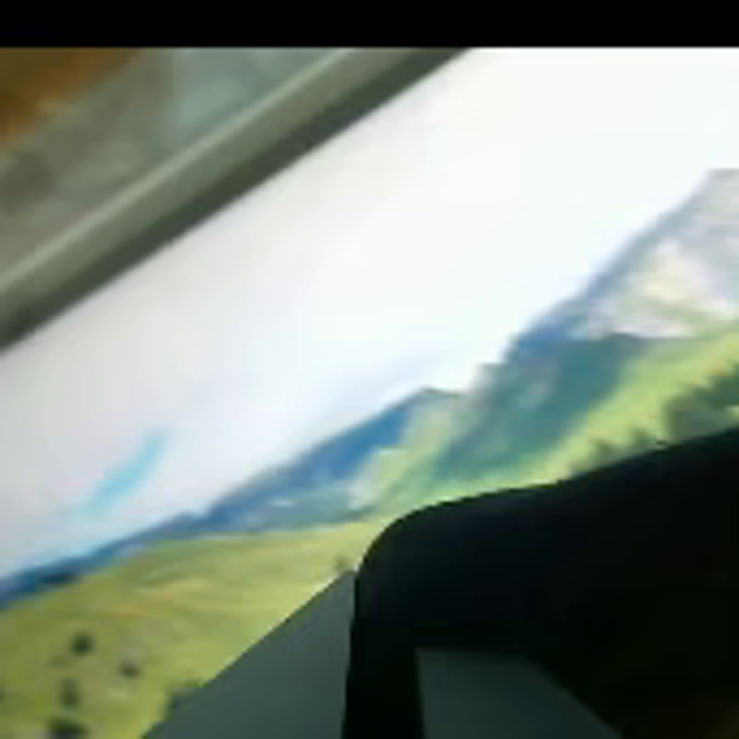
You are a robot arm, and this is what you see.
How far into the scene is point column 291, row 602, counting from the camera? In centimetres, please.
82.5 cm
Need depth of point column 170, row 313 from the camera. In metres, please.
1.058 m
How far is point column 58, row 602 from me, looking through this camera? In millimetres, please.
957 mm
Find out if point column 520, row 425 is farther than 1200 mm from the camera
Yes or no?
no
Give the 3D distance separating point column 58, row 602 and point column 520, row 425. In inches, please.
18.7 in
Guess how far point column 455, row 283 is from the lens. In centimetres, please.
87.8 cm
